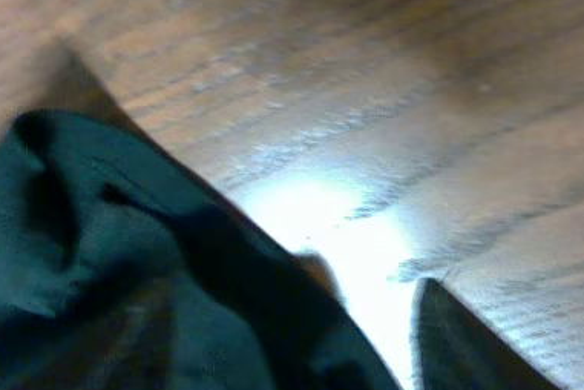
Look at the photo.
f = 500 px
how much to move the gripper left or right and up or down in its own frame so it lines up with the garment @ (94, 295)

Left by 6.7 cm, down by 4.5 cm

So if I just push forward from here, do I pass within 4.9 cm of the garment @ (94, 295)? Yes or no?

No

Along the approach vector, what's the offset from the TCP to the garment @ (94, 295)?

5.4 cm

